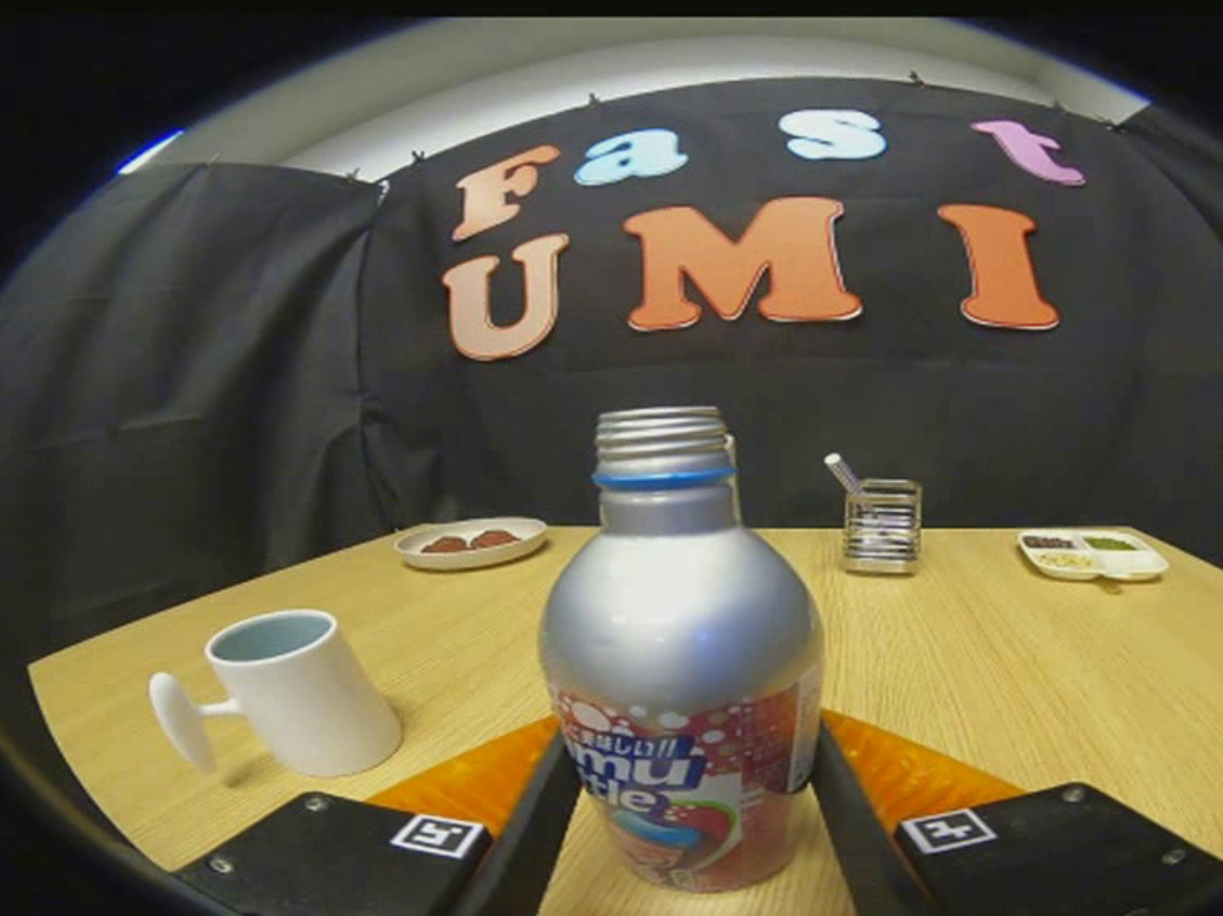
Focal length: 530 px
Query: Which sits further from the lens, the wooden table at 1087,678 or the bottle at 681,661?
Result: The wooden table.
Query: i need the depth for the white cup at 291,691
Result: About 17.1 cm.
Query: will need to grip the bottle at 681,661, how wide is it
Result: About 6.0 cm.
